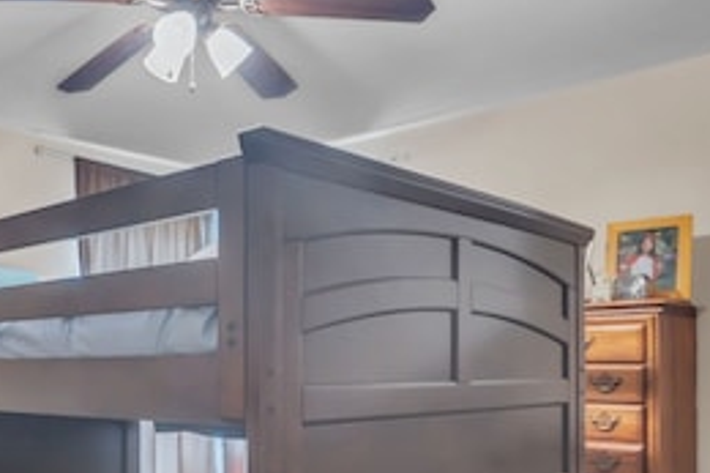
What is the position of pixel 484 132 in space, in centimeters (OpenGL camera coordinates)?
(53, 44, -395)

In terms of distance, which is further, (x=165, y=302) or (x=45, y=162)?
(x=45, y=162)

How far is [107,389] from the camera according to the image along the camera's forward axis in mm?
1515

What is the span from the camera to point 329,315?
147 cm

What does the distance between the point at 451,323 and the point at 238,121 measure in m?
2.19

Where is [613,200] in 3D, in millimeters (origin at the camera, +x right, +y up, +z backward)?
(971, 109, -3587)

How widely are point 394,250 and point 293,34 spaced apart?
1.44m

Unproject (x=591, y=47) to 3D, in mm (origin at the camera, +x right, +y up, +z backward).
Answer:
(772, 628, -3223)

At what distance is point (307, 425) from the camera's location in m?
1.39

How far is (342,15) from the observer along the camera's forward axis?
2185 mm

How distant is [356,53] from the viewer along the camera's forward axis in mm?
3091

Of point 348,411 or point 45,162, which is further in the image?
point 45,162

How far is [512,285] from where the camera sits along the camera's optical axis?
2069 millimetres

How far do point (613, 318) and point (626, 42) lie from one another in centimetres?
95

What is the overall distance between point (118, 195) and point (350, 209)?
44cm

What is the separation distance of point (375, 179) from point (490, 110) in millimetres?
2421

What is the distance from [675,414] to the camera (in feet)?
10.1

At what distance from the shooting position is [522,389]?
2054 millimetres

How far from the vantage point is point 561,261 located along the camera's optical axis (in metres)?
2.29

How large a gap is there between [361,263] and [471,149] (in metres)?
2.50
